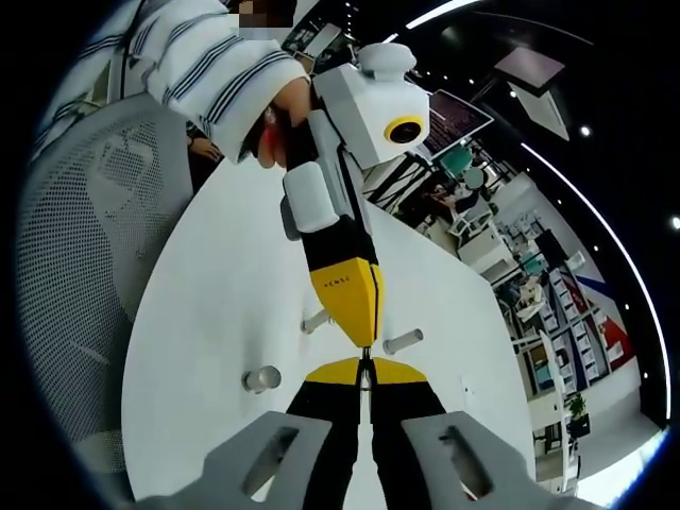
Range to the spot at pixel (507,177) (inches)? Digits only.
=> 185.8
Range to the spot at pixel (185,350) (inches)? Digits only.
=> 6.4
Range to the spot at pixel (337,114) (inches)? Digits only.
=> 4.2
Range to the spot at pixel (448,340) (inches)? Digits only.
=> 18.2
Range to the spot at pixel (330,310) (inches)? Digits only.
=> 4.3
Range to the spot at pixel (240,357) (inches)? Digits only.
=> 7.8
